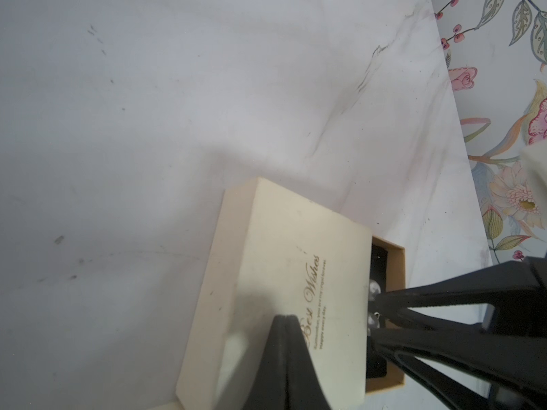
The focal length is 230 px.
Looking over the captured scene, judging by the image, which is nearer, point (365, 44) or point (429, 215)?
point (365, 44)

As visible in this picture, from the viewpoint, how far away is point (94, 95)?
10.0 centimetres

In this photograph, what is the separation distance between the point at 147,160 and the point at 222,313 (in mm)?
72

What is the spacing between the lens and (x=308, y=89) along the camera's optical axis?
17.9 centimetres

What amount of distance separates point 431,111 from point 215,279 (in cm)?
40.1

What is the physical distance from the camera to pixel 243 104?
14.3cm

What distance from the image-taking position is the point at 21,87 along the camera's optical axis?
0.088 meters

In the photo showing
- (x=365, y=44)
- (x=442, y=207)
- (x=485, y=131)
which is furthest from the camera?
(x=485, y=131)

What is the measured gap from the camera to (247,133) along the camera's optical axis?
5.56 inches

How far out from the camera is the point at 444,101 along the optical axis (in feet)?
1.295

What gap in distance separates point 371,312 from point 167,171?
0.138 metres

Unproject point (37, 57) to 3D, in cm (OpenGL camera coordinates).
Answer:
(-9.0, 5.3, -9.1)

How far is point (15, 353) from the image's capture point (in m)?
0.080

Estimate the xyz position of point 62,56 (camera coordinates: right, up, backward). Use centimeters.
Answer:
(-8.4, 5.6, -9.6)

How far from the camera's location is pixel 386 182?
0.233 metres

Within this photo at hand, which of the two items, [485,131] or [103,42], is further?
[485,131]

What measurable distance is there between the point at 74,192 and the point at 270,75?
0.127 m
